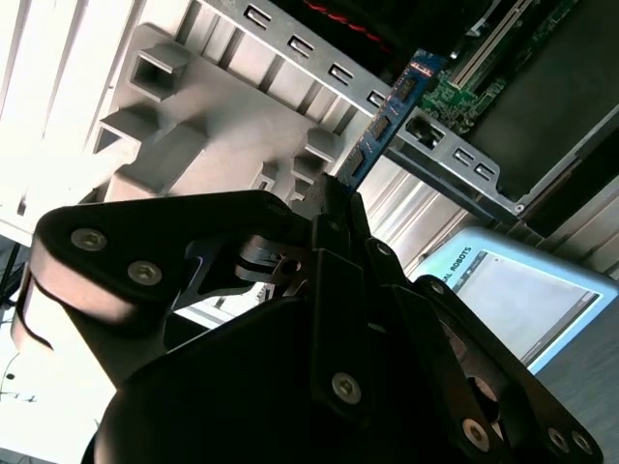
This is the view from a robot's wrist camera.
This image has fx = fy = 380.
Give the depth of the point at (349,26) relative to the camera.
Looking through the camera, the point at (349,26) is about 6.9 in away.
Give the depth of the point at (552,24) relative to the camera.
Looking through the camera, the point at (552,24) is about 11.9 in away.
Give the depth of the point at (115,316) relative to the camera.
Looking through the camera, the point at (115,316) is about 2.8 in away.
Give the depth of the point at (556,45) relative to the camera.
Looking through the camera, the point at (556,45) is about 11.7 in away.
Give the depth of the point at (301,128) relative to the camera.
Looking through the camera, the point at (301,128) is about 14.0 in away.
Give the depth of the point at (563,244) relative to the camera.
Looking through the camera, the point at (563,244) is about 16.4 in away.
